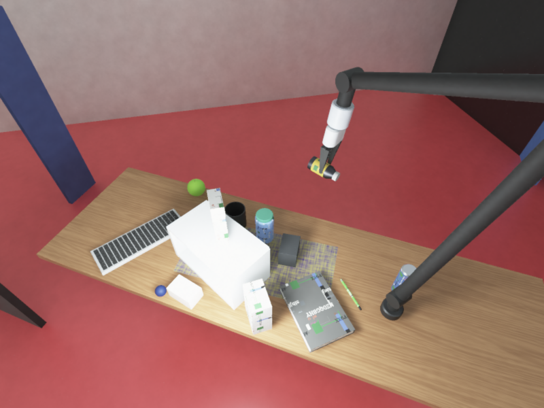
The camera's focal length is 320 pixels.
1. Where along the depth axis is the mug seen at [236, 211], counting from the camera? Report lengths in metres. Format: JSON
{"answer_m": 1.36}
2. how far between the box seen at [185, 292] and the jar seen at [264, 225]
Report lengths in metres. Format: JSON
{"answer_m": 0.36}
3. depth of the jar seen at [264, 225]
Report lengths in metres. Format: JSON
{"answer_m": 1.20}
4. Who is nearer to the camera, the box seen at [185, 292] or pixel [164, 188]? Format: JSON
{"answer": "box seen at [185, 292]"}
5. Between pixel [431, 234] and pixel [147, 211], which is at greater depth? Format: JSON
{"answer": "pixel [431, 234]"}
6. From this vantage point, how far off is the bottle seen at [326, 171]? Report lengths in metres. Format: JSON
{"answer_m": 1.06}
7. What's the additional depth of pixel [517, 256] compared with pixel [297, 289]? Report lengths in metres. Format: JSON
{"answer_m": 1.06}
